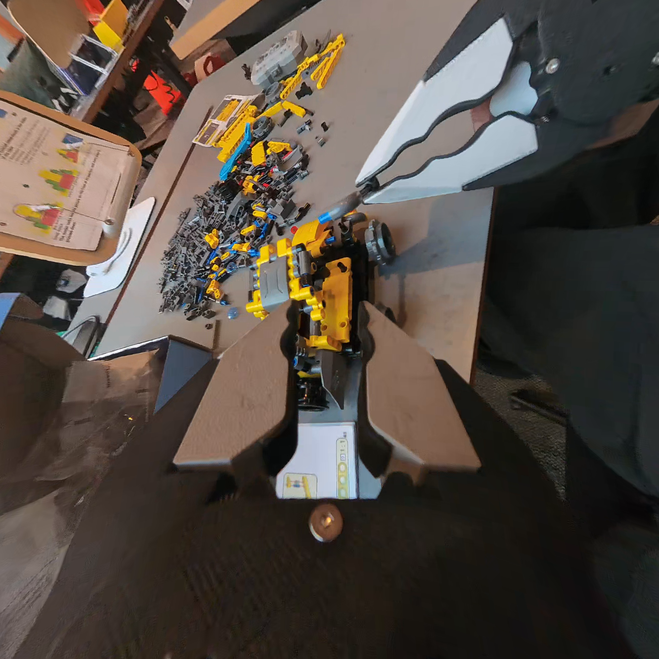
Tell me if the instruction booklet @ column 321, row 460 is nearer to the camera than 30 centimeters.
yes
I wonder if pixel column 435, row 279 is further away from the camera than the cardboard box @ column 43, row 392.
no
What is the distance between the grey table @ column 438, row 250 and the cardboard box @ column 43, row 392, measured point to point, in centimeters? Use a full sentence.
The Euclidean distance from the grey table @ column 438, row 250 to the cardboard box @ column 43, row 392 measures 38.9 centimeters.
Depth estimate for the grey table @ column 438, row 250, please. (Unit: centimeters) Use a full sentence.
Along the camera's viewing axis, the grey table @ column 438, row 250 is 23.4 centimeters out.
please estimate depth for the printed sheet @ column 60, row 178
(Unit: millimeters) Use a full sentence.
Looking through the camera, the printed sheet @ column 60, row 178 is about 456 millimeters away.
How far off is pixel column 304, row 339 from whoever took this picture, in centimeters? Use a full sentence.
From where the picture was taken, pixel column 304, row 339 is about 19.6 centimeters away.
